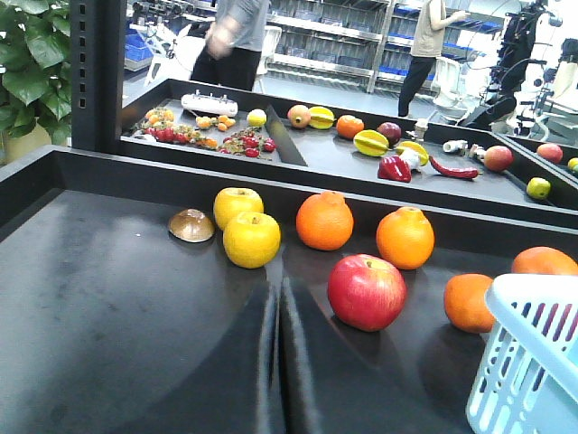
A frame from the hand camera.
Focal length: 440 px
<question>Would sliding the leafy plant at column 34, row 26 leftward in the image start closing the horizontal gap to the apple at column 366, row 287?</question>
<answer>no</answer>
<question>Putting the apple at column 366, row 287 into the spot the leafy plant at column 34, row 26 currently occupies means moving it which way in the image, left or right?</question>
<answer>left</answer>
<question>Dragging the orange at column 406, row 239 to the right in the image: toward the centre or away from the centre?</question>
<answer>away from the centre</answer>
<question>Towing the leafy plant at column 34, row 26 and the apple at column 366, row 287 away from the lens together, is the apple at column 366, row 287 the trailing one?</question>
<answer>yes</answer>
